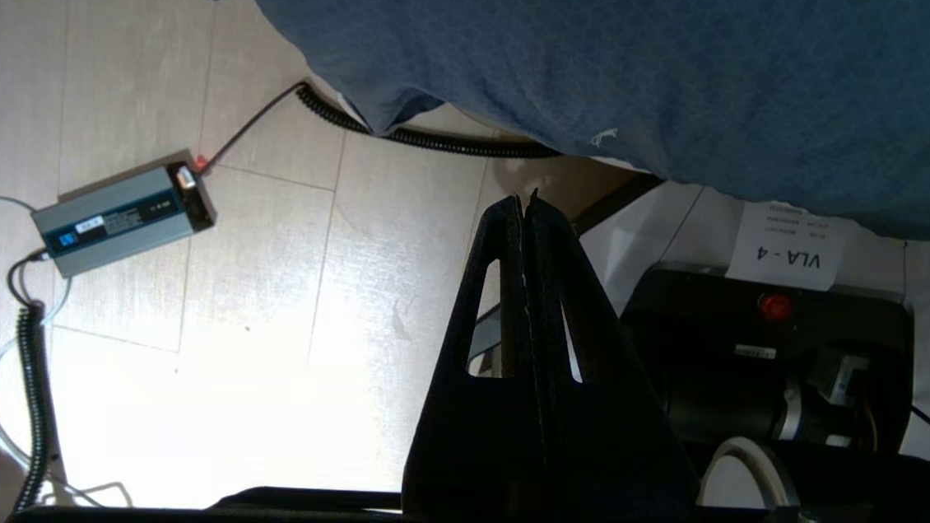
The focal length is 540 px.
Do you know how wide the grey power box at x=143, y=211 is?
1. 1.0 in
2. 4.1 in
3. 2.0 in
2.
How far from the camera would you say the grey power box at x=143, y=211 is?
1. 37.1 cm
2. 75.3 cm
2.
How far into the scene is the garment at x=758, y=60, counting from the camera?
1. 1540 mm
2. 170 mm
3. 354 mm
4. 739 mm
2.
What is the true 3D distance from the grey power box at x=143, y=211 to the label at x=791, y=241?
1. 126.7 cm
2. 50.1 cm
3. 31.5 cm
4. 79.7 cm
4.
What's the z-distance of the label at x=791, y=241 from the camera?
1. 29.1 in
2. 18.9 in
2.
